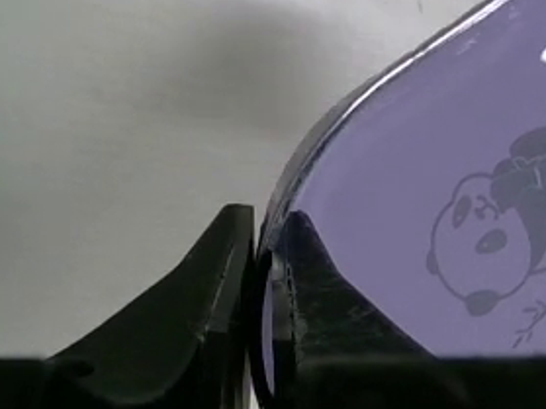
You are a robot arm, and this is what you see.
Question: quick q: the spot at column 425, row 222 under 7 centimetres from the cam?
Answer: Nope.

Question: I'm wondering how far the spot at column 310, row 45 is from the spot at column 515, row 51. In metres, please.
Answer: 0.133 metres.

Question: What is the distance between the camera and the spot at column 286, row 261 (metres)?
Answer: 0.114 metres.

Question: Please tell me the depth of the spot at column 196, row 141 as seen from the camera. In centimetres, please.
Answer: 27.9 centimetres.

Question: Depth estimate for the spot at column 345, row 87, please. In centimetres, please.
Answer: 29.0 centimetres.

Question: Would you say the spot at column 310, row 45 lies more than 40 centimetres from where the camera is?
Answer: Nope.

